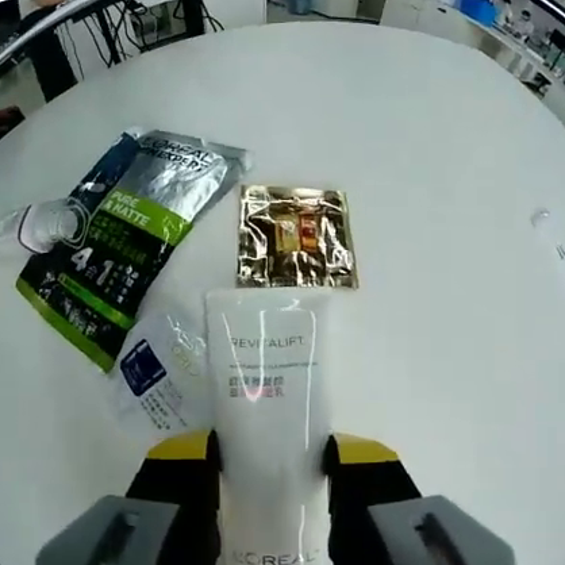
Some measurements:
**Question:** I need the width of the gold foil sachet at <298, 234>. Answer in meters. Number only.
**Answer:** 0.063

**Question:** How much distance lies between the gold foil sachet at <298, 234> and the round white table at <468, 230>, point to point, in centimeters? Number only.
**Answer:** 12.3

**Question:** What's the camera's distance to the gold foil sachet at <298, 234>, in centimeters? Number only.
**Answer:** 15.2

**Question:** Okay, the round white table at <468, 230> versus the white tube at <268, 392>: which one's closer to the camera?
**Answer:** white tube

